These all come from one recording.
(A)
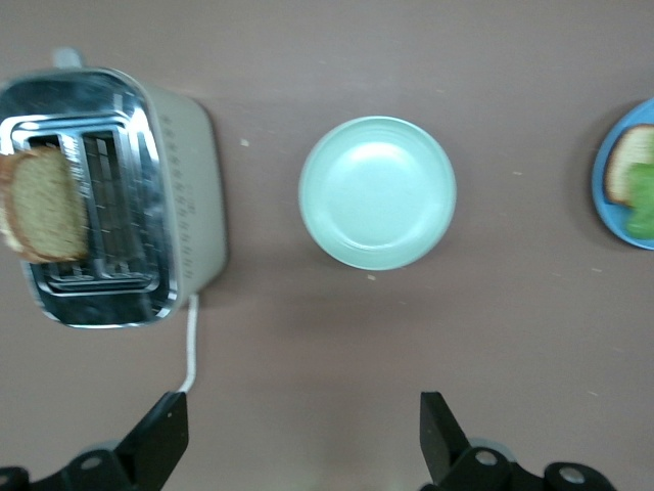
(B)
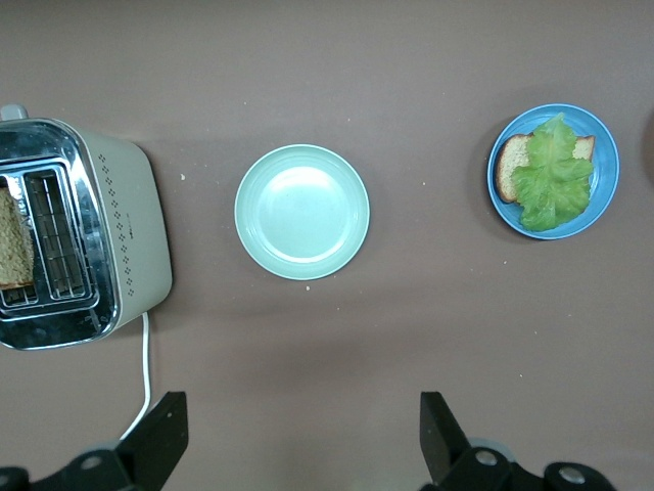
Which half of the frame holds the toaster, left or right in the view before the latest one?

Left.

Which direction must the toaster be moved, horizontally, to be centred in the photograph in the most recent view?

Right.

